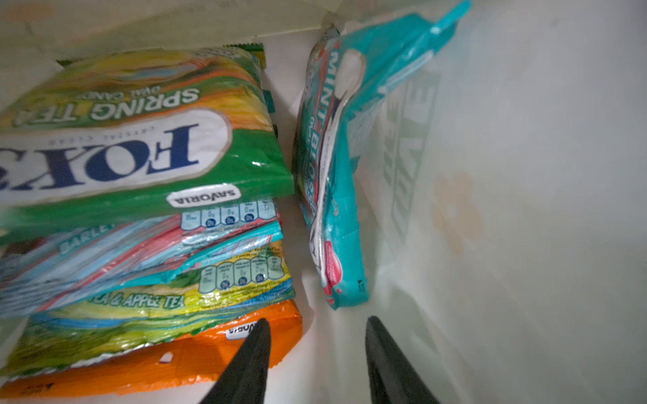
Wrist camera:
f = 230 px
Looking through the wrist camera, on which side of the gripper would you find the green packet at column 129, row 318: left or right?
left
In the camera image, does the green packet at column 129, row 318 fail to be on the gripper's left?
no
